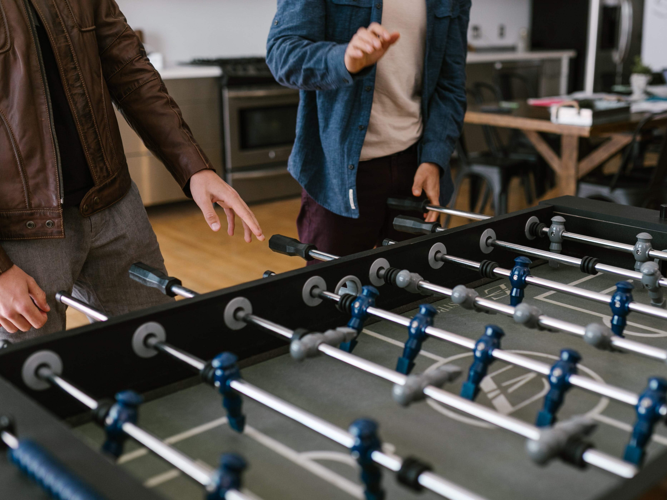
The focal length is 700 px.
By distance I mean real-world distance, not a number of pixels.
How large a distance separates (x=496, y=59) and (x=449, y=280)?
16.3 feet

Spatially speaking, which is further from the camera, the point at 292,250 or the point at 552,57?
the point at 552,57

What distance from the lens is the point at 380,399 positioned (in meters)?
0.85

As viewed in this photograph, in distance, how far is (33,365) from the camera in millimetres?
761

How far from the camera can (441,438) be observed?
770 millimetres

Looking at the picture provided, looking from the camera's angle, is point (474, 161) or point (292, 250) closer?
point (292, 250)

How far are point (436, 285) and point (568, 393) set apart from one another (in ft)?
0.82

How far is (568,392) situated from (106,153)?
2.93ft

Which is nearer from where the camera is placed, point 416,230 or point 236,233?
point 416,230

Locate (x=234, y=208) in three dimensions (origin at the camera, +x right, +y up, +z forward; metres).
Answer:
(-0.18, 0.07, 1.27)

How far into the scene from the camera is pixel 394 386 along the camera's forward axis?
2.57 feet

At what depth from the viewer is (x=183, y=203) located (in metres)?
4.62

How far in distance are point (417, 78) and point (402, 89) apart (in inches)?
2.4

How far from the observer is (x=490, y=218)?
125 centimetres

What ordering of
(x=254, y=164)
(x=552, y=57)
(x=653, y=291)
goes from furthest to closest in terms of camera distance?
(x=552, y=57), (x=254, y=164), (x=653, y=291)

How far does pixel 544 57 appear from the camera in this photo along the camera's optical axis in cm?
615

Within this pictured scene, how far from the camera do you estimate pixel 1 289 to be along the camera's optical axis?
1.13m

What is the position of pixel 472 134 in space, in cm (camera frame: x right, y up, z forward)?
(118, 98, 593)

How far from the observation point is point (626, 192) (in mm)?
3201

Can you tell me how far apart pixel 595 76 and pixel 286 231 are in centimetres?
389

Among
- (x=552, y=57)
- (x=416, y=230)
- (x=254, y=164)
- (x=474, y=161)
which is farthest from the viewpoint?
(x=552, y=57)

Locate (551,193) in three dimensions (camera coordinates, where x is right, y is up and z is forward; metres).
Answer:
(1.48, 0.38, 4.76)

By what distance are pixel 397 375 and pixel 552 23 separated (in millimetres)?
6718
